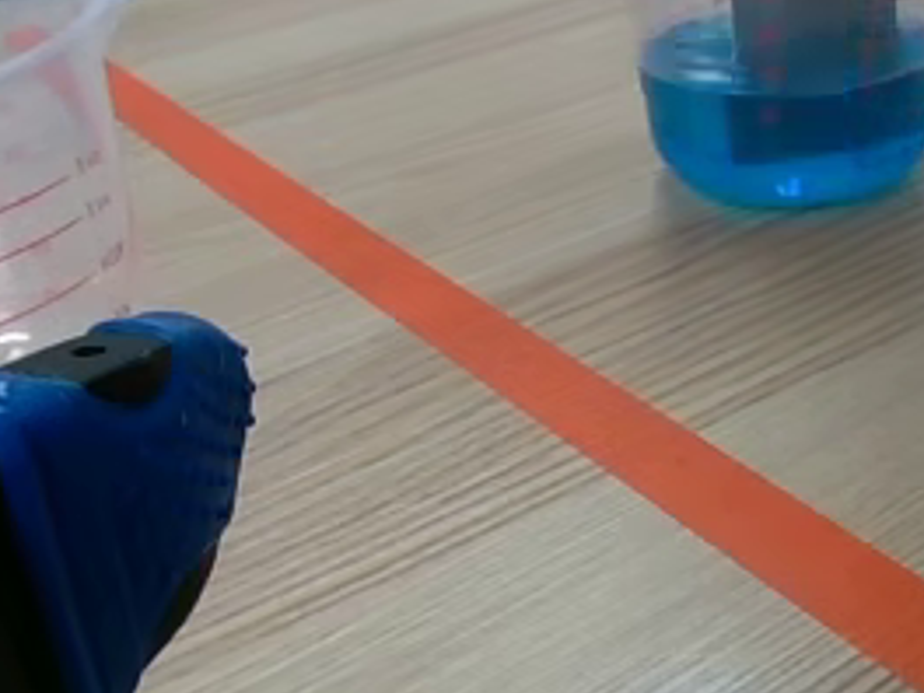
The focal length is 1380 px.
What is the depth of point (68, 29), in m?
0.228
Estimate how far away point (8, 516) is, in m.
0.090
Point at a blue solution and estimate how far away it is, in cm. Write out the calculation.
Location: (810, 127)
Opposite edges: (785, 206), (793, 45)
Size in the image = sqrt((793 - 785)**2 + (206 - 45)**2) = 161 px
Real size ~ 3.9 cm
Distance from the camera = focal length * real size / size in the image = 1380 * 3.9 / 161 = 33.4 cm
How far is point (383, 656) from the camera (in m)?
0.220
